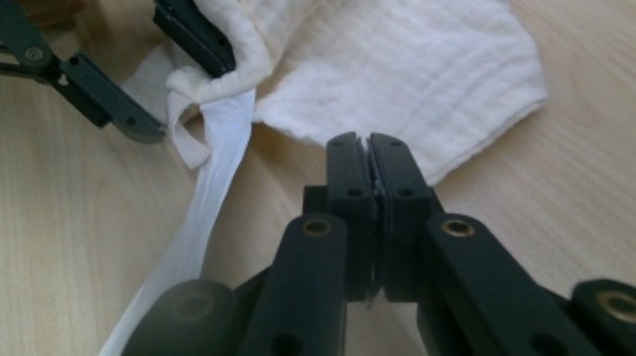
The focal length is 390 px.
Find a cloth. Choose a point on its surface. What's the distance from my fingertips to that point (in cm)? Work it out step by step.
Where the fingertips would meet: pixel (359, 164), depth ~ 11.2 cm
Cloth: pixel (383, 45), depth ~ 16.0 cm
Forward = object depth - fingertip depth = 16.0 - 11.2 = 4.8 cm
Right of the fingertips ~ 1.4 cm
Down from the fingertips ~ -4.6 cm
Total distance = sqrt(forward**2 + right**2 + down**2) = sqrt(4.8**2 + 1.4**2 + (-4.6)**2) = 6.8 cm
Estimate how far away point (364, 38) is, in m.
0.164
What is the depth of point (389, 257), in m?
0.078
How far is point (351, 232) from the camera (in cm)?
7.8
